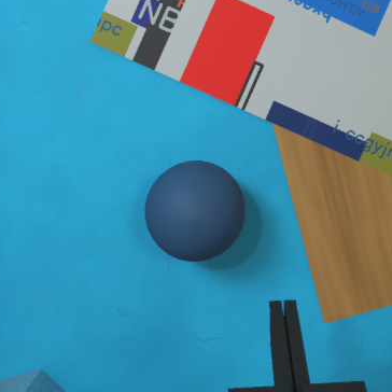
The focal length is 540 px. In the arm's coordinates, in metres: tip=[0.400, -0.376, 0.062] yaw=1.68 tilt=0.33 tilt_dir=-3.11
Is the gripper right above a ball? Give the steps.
Ball: at (195, 211)
Where the gripper would land: (259, 237)
Gap right in the picture ≈ -0.027 m
Gap up in the picture ≈ 0.022 m
Picture right, in the arm's axes = (cos(yaw), sin(yaw)) = (cos(1.68), sin(1.68)) = (-0.109, 0.994)
Picture up, in the arm's axes = (-sin(yaw), cos(yaw)) = (-0.994, -0.109)
Move = gap right * picture right + gap up * picture up = -0.027 * (-0.109, 0.994) + 0.022 * (-0.994, -0.109) = (-0.019, -0.029) m
New position = tip + move = (0.400, -0.376) + (-0.019, -0.029) = (0.381, -0.405) m
Distance to move = sqrt((-0.019)^2 + (-0.029)^2) = 0.035 m
Lined up (within 0.02 m)? 0.035 >= 0.02, so no
